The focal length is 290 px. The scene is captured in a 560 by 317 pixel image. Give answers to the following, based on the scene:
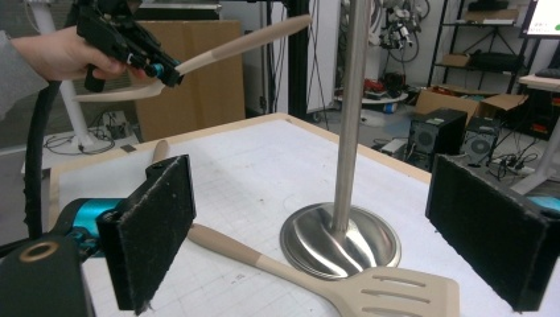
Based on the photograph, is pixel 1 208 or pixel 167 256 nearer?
pixel 167 256

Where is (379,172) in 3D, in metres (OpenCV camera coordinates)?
(0.177, 0.026, 0.513)

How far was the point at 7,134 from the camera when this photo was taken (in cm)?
211.4

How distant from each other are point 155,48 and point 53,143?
224.1cm

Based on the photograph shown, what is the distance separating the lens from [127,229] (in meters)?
0.064

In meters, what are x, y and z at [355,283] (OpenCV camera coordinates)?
(0.073, 0.122, 0.278)

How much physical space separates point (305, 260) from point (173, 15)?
209.2 cm

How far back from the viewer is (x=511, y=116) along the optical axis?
96.14 inches

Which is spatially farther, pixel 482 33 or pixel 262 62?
pixel 482 33

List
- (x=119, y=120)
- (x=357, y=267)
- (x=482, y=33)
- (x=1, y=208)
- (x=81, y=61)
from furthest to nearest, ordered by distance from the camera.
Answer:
(x=482, y=33)
(x=119, y=120)
(x=1, y=208)
(x=81, y=61)
(x=357, y=267)

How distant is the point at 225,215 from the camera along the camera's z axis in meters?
0.409

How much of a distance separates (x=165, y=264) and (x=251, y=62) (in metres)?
2.431

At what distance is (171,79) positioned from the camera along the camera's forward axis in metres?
0.360

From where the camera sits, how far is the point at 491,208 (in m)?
0.068

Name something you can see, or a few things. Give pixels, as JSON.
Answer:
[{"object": "spoon", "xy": [251, 40]}]

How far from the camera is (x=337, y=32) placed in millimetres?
2396

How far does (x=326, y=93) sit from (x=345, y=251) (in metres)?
2.382

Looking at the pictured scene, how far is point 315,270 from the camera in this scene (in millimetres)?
313
